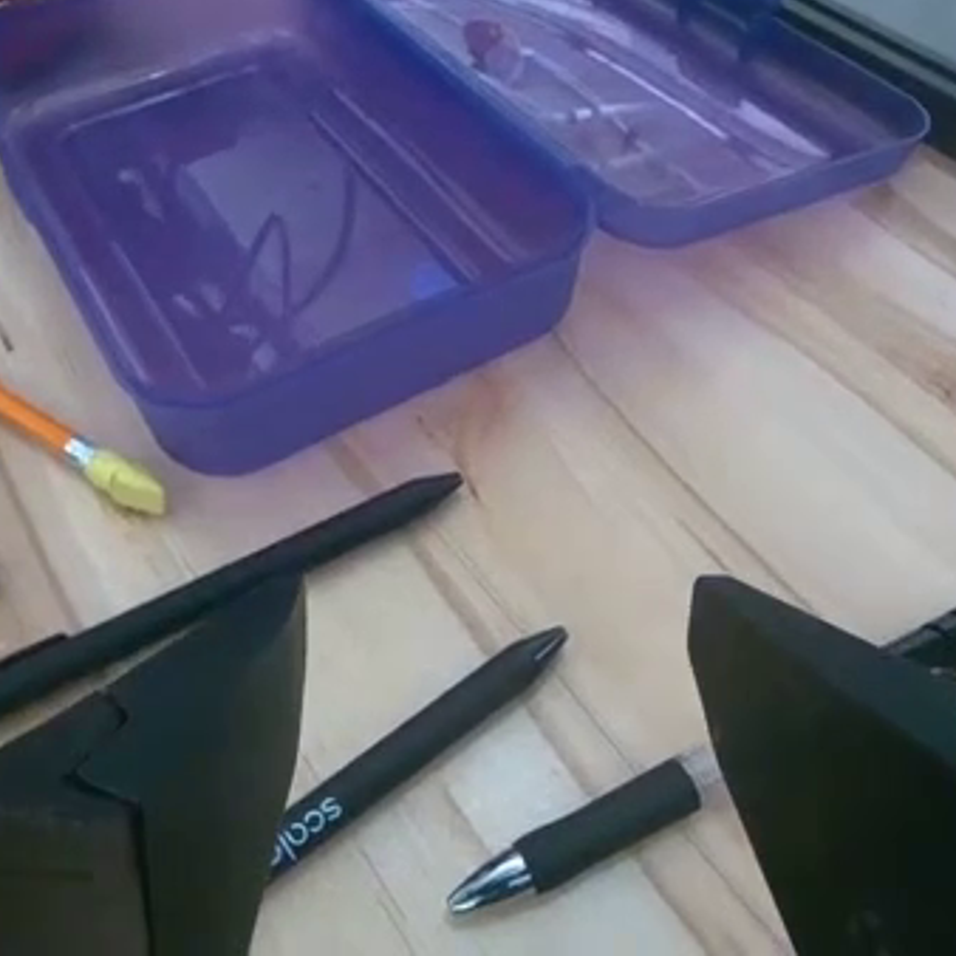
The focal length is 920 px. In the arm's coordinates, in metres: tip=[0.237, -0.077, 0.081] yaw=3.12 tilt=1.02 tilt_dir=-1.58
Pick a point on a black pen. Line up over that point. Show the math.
Black pen: at (451, 717)
Going straight down, the gripper lands at: (478, 843)
Gap right in the image ≈ -0.005 m
Gap up in the image ≈ 0.025 m
Image right, in the arm's axes = (cos(yaw), sin(yaw)) = (cos(3.12), sin(3.12)) = (-1.000, 0.022)
Image up, in the arm's axes = (-sin(yaw), cos(yaw)) = (-0.022, -1.000)
Move = gap right × image right + gap up × image up = -0.005 × (-1.000, 0.022) + 0.025 × (-0.022, -1.000) = (0.004, -0.025) m
Target = tip + move = (0.237, -0.077) + (0.004, -0.025) = (0.241, -0.102) m
Distance to move = √(0.004² + (-0.025)²) = 0.025 m
Lined up before the move (within 0.02 m)? 0.025 ≥ 0.02, so no
